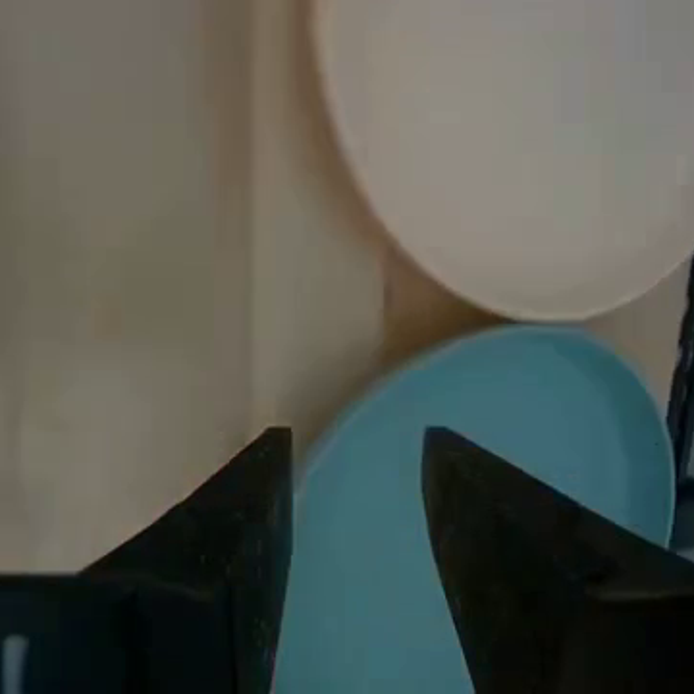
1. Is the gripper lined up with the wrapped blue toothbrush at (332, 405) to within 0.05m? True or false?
This photo doesn't show any wrapped blue toothbrush.
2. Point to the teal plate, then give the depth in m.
(569, 436), 0.252m
